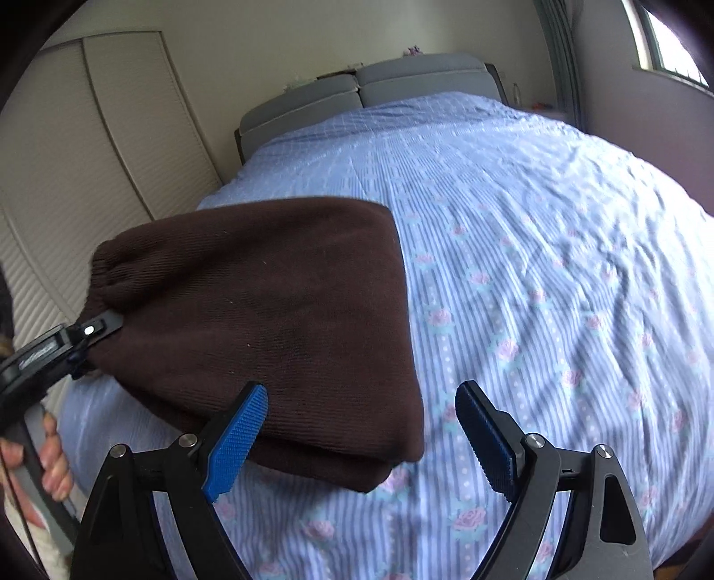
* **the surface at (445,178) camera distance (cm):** 44.7
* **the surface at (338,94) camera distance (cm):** 139.8
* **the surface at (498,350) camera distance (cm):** 20.9
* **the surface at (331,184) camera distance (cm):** 56.7
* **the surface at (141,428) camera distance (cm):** 25.2
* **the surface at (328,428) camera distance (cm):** 11.8
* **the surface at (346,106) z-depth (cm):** 141.3
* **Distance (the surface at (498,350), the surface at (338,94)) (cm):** 187.0
